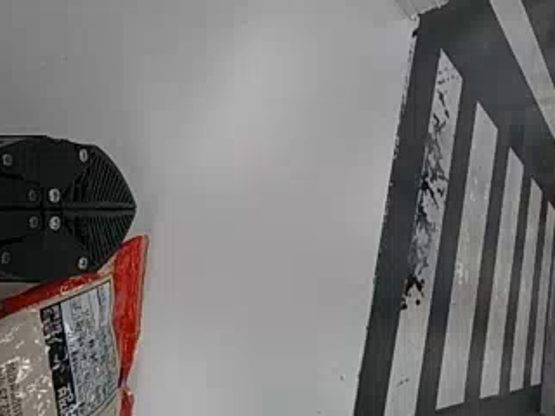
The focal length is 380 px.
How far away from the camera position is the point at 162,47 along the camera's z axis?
0.824ft

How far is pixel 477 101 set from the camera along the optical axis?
2960 millimetres

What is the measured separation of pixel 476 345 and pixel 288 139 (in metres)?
3.432

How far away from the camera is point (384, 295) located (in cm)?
203.8

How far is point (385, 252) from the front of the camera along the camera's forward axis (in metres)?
2.034

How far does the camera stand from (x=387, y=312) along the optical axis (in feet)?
6.807

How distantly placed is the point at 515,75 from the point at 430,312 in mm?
2572

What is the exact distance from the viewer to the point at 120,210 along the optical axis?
7.94 inches

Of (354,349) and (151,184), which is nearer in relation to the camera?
(151,184)

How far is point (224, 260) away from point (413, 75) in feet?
7.259

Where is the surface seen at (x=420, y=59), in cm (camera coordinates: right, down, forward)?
(82.5, -86.3, 224.6)

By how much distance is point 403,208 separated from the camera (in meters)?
2.151

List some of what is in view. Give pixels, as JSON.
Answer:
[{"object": "bag", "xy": [82, 345]}]

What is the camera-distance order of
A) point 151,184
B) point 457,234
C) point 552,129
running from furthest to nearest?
1. point 552,129
2. point 457,234
3. point 151,184

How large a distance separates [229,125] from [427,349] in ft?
8.443

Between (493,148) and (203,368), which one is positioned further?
(493,148)

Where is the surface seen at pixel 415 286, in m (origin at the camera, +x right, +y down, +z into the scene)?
(0.813, 0.470, 2.310)

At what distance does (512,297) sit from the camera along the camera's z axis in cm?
390.7
